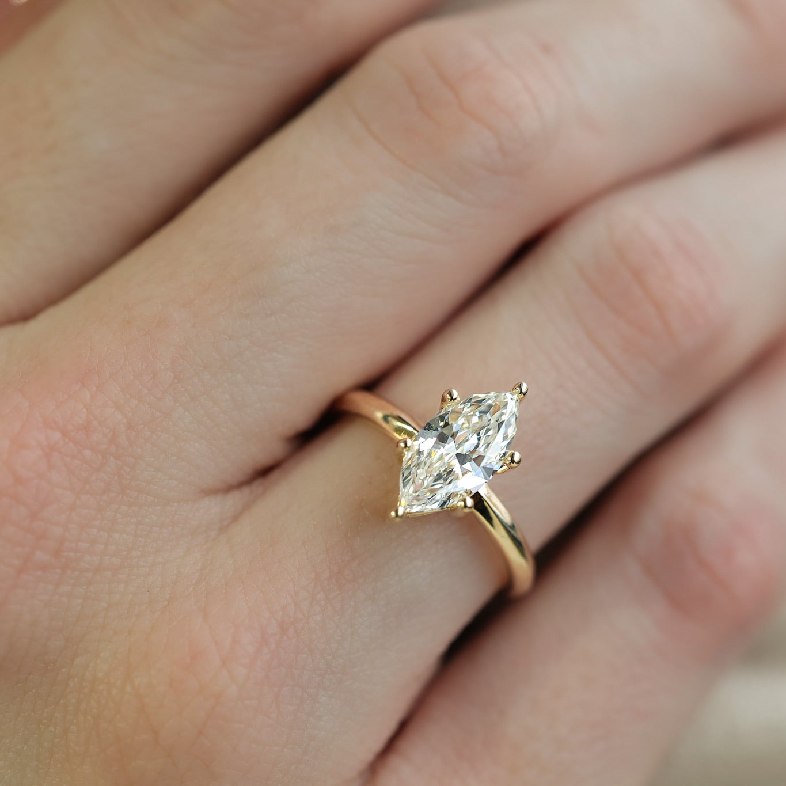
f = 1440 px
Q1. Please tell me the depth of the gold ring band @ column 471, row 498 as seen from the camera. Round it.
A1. 10cm.

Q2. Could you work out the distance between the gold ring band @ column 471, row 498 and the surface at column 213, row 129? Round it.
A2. 4cm.

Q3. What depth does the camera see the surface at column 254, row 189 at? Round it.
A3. 10cm.

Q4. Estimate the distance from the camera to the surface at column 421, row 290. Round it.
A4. 11cm.

